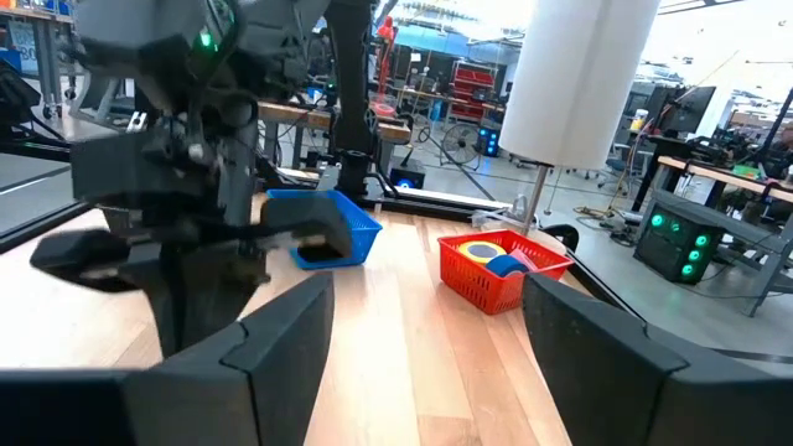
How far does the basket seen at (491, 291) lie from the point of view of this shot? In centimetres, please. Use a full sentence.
The camera depth at the basket seen at (491, 291) is 45.5 cm.
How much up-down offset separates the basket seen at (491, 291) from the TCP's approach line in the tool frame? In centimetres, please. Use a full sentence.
From the hand camera's perspective, the basket seen at (491, 291) is offset from the gripper centerline by 17.7 cm down.
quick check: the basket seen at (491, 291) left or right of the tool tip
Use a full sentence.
In the photo, the basket seen at (491, 291) is found to the right of the gripper.
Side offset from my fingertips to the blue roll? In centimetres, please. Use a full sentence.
The TCP must translate sideways to align with the blue roll, by 11.5 cm to the right.
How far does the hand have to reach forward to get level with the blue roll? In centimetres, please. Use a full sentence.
The approach depth from the fingertips to the blue roll is about 32.0 cm.
